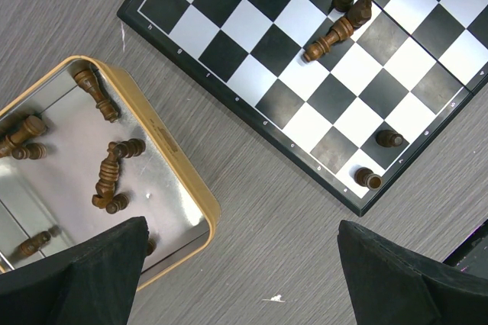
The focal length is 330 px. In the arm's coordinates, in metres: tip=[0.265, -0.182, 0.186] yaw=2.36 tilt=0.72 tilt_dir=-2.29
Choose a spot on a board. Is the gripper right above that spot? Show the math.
Board: pixel (394, 80)
Going straight down, the gripper lands at: (253, 175)
Error right in the image ≈ 0.121 m
Error up in the image ≈ 0.085 m
Image right, in the arm's axes = (cos(yaw), sin(yaw)) = (cos(2.36), sin(2.36)) = (-0.710, 0.704)
Image up, in the arm's axes = (-sin(yaw), cos(yaw)) = (-0.704, -0.710)
Move = error right × image right + error up × image up = 0.121 × (-0.710, 0.704) + 0.085 × (-0.704, -0.710) = (-0.146, 0.025) m
Goal = tip + move = (0.265, -0.182) + (-0.146, 0.025) = (0.119, -0.157) m
Distance to move = √((-0.146)² + 0.025²) = 0.148 m
Lined up (within 0.02 m)? 0.148 ≥ 0.02, so no
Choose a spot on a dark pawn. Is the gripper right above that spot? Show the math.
Dark pawn: pixel (389, 139)
Going straight down, the gripper lands at: (253, 175)
Error right in the image ≈ 0.118 m
Error up in the image ≈ 0.035 m
Image right, in the arm's axes = (cos(yaw), sin(yaw)) = (cos(2.36), sin(2.36)) = (-0.710, 0.704)
Image up, in the arm's axes = (-sin(yaw), cos(yaw)) = (-0.704, -0.710)
Move = error right × image right + error up × image up = 0.118 × (-0.710, 0.704) + 0.035 × (-0.704, -0.710) = (-0.108, 0.058) m
Goal = tip + move = (0.265, -0.182) + (-0.108, 0.058) = (0.157, -0.124) m
Distance to move = √((-0.108)² + 0.058²) = 0.123 m
Lined up (within 0.02 m)? 0.123 ≥ 0.02, so no
